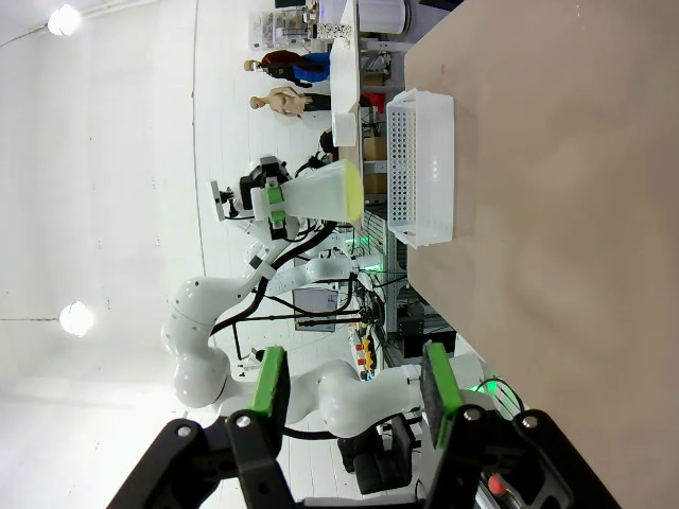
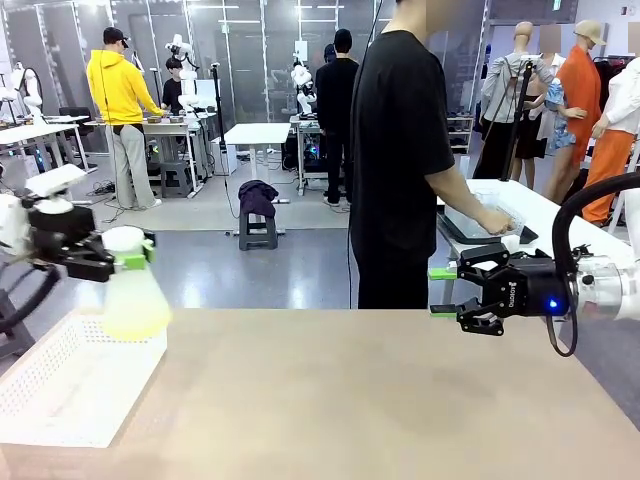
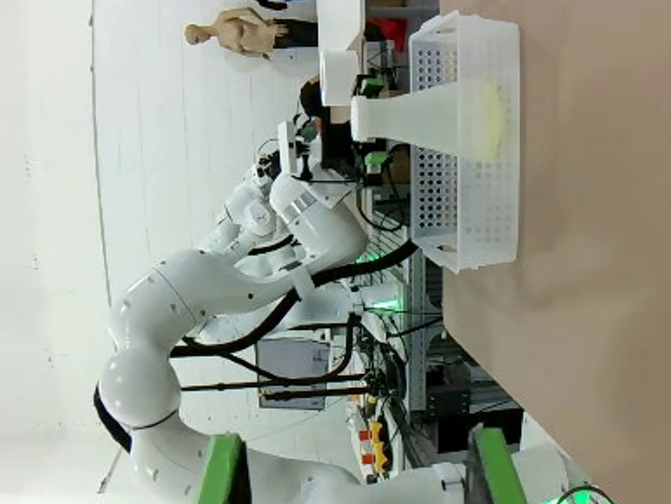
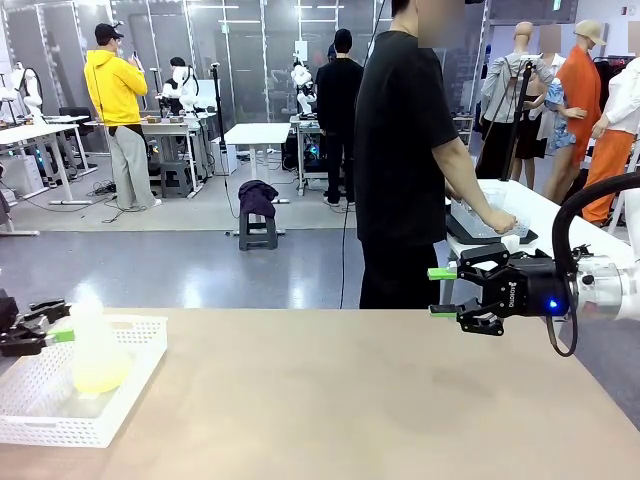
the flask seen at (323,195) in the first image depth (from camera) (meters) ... 0.60
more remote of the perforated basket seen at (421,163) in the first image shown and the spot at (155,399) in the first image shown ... spot at (155,399) in the first image shown
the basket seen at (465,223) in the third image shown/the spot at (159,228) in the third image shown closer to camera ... basket seen at (465,223) in the third image shown
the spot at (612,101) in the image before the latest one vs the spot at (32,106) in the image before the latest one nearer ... spot at (612,101) in the image before the latest one
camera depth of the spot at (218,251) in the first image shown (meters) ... 4.25
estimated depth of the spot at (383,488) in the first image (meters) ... 2.23
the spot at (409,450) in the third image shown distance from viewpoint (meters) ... 1.97
